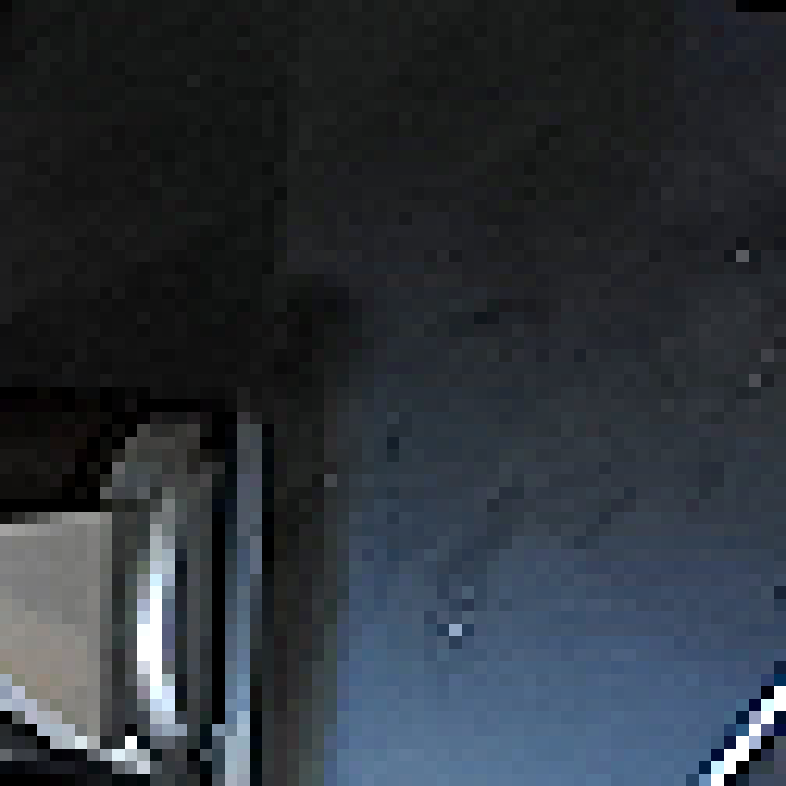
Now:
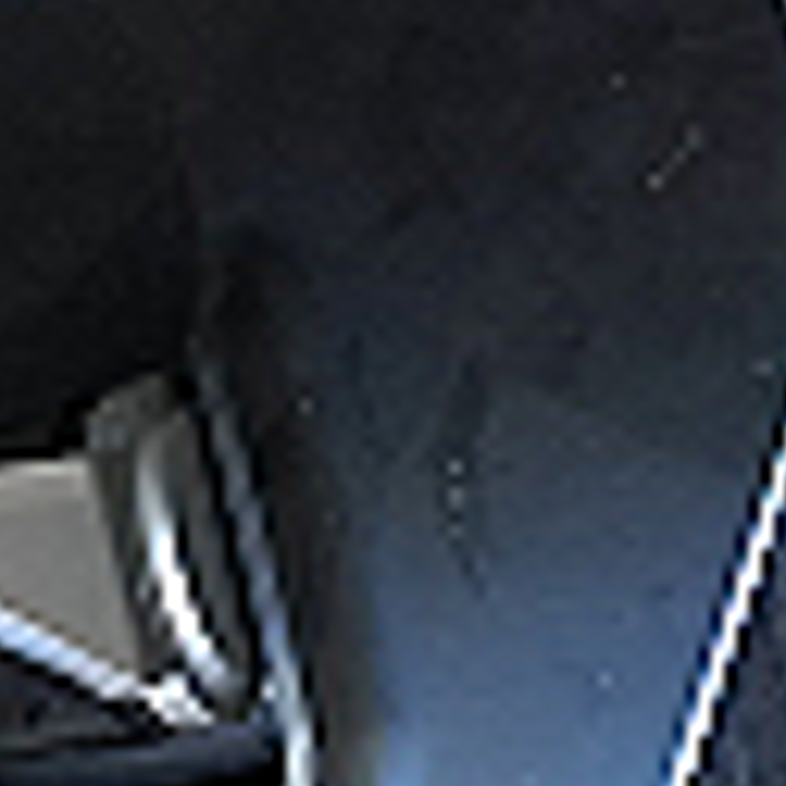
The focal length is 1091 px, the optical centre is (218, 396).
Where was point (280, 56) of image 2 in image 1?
[410, 112]
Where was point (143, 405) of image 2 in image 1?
[175, 454]
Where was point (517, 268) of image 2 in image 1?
[582, 412]
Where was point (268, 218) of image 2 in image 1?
[349, 276]
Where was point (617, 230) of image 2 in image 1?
[693, 408]
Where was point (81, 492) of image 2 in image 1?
[90, 545]
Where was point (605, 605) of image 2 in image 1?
[564, 768]
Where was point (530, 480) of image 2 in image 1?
[529, 625]
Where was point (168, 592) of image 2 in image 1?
[149, 654]
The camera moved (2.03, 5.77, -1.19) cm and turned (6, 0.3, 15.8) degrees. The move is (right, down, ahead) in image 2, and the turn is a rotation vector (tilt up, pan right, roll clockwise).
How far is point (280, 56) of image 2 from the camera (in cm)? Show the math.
Match in image 1: (410, 112)
Lens distortion: small
Without the rotation = (410, 112) rotated by (-6, -0.3, -15.8) degrees = (333, 191)
Disparity in y = 191 − 56 = 135 px
Pixels from centre = 191 − 396 = -205 px
Depth = (focal length × move down − pixels from centre × move ahead) / disparity = (1091 × 5.77 − (-205) × (-1.19)) / 135 = (6295.07 − 243.95) / 135 = 6051.12 / 135 = 44.8 cm
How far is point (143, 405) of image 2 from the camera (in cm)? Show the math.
Match in image 1: (175, 454)
Lens distortion: small
Without the rotation = (175, 454) rotated by (-6, -0.3, -15.8) degrees = (202, 579)
Disparity in y = 579 − 405 = 174 px
Pixels from centre = 579 − 396 = 183 px
Depth = (focal length × move down − pixels from centre × move ahead) / disparity = (1091 × 5.77 − 183 × (-1.19)) / 174 = (6295.07 − (-217.77)) / 174 = 6512.84 / 174 = 37.4 cm
